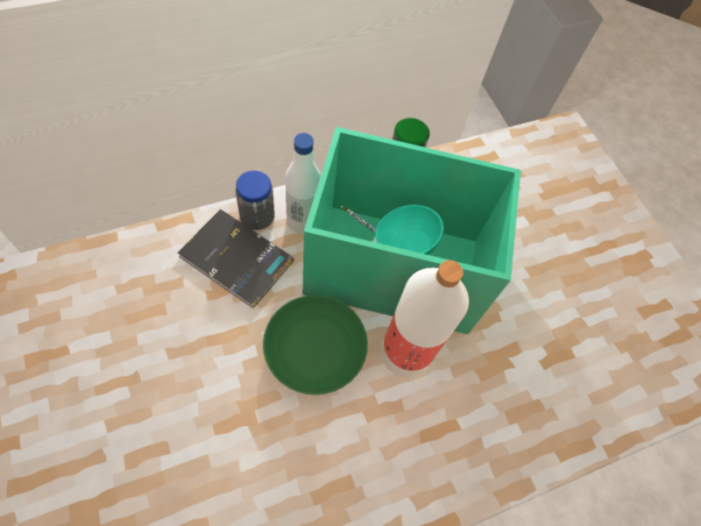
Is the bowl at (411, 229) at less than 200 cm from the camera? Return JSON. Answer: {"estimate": true}
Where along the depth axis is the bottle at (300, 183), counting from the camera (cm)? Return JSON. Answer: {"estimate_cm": 90.5}
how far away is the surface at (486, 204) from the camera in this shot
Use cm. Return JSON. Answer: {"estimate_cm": 95.3}
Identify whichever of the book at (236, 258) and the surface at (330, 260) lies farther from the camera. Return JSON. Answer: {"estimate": "book at (236, 258)"}
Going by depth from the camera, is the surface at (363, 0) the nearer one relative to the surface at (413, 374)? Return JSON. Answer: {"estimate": false}
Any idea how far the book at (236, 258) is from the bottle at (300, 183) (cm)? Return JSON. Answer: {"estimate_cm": 19.0}
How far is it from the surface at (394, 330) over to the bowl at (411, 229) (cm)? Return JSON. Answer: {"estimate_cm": 22.3}
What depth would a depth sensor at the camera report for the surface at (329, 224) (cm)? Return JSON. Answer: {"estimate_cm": 104.8}
